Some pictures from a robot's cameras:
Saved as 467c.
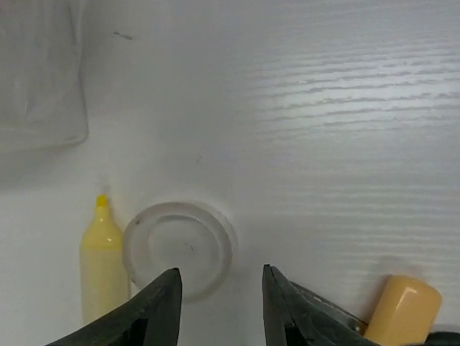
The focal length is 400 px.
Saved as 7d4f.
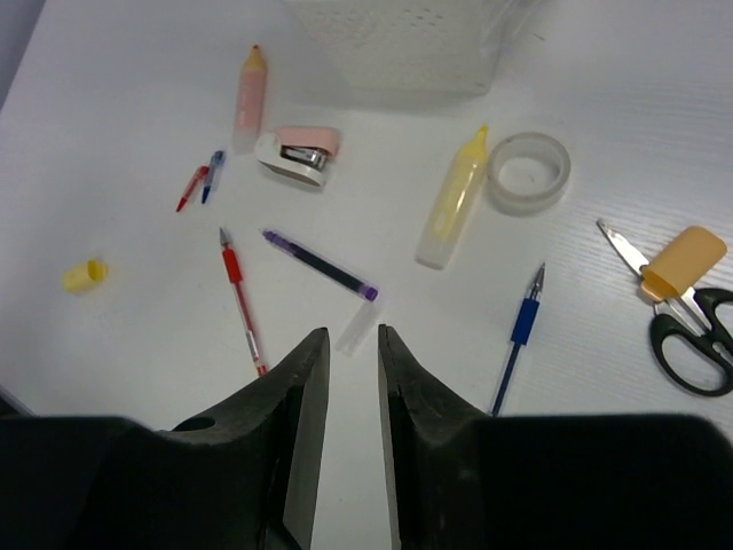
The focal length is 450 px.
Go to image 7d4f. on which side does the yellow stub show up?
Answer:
right
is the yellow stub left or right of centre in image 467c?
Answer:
right
